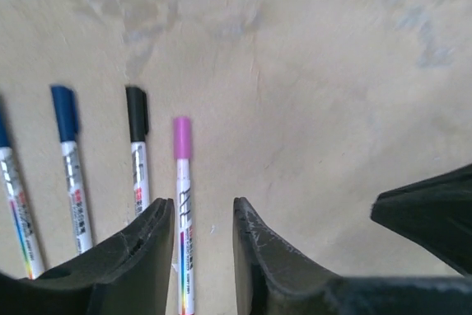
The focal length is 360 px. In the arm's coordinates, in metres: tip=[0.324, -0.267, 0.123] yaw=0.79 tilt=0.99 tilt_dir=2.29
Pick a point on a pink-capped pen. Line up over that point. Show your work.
Pink-capped pen: at (184, 230)
Spot straight below the gripper: (193, 200)
Error right in the image ≈ -0.006 m
Error up in the image ≈ -0.020 m
Image right, in the arm's axes = (cos(yaw), sin(yaw)) = (cos(0.79), sin(0.79)) = (0.704, 0.710)
Image up, in the arm's axes = (-sin(yaw), cos(yaw)) = (-0.710, 0.704)
Move = error right * image right + error up * image up = -0.006 * (0.704, 0.710) + (-0.020) * (-0.710, 0.704) = (0.010, -0.018) m
Target = tip + move = (0.324, -0.267) + (0.010, -0.018) = (0.334, -0.285) m
Distance to move = sqrt(0.010^2 + (-0.018)^2) = 0.021 m
Lined up before moving (within 0.02 m)? 0.021 >= 0.02, so no
